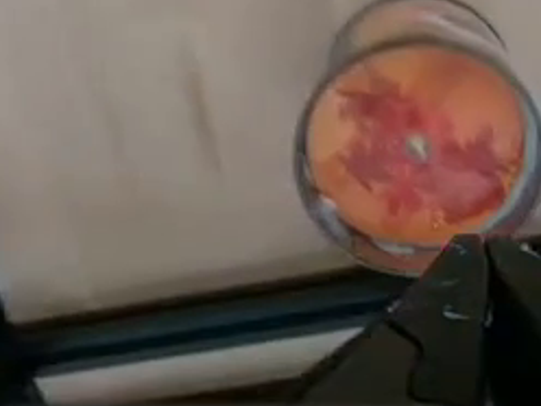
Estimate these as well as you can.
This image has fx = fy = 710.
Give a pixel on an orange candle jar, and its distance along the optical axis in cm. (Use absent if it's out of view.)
[417, 160], 22 cm
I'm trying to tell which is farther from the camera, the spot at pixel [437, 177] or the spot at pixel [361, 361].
The spot at pixel [437, 177]
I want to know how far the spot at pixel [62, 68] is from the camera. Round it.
33 cm
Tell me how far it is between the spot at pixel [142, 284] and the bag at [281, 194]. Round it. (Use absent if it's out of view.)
absent
